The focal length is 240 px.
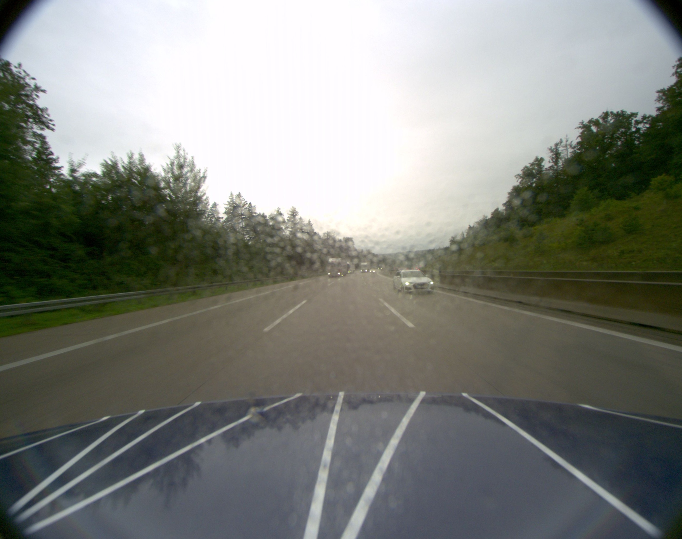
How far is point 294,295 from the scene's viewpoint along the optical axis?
616 inches

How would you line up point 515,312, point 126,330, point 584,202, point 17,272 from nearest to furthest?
point 126,330
point 515,312
point 17,272
point 584,202

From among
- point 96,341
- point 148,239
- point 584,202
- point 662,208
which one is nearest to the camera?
point 96,341

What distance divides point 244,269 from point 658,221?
51729 millimetres

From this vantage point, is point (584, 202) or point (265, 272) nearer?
point (265, 272)

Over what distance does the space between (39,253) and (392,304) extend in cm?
1823

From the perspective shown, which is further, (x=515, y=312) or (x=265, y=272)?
(x=265, y=272)

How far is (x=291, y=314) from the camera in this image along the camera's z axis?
359 inches

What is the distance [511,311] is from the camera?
906 centimetres

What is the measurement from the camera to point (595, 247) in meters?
32.8

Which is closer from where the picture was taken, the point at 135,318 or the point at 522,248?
the point at 135,318

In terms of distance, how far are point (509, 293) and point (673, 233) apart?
106 feet

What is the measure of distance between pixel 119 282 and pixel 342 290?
45.5 feet

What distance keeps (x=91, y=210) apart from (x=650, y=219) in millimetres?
57473

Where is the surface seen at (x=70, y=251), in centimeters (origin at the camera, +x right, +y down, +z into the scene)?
(-1505, -111, 1328)

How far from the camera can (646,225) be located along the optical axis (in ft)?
96.7

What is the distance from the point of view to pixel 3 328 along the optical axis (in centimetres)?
789

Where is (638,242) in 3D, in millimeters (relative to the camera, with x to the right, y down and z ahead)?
(34466, -3419, 27825)

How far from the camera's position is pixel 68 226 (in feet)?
35.1

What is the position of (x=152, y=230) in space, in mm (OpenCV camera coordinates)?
(-13581, -2938, 17140)

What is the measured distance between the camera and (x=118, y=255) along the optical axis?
54.7ft

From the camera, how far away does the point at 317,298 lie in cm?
1389

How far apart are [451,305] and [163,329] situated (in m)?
10.8
